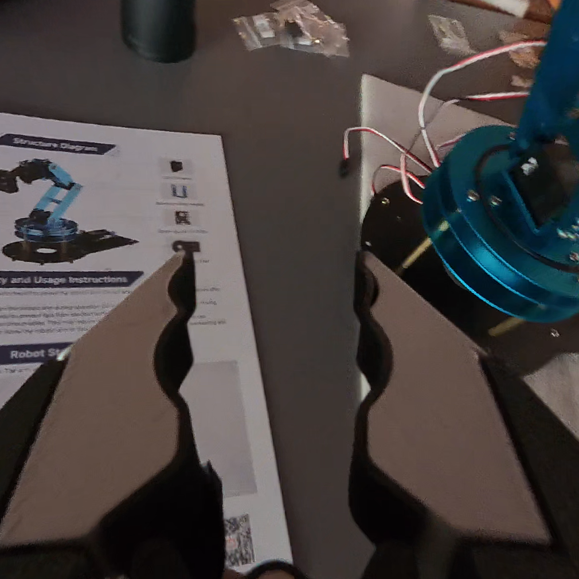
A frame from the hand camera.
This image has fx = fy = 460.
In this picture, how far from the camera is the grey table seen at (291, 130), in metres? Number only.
0.356
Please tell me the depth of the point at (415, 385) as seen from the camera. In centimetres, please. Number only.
8.6
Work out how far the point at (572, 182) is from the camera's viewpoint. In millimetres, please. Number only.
237
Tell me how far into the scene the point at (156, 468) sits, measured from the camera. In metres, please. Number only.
0.069
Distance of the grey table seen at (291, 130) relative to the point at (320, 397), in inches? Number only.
8.2
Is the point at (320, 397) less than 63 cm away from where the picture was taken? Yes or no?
Yes
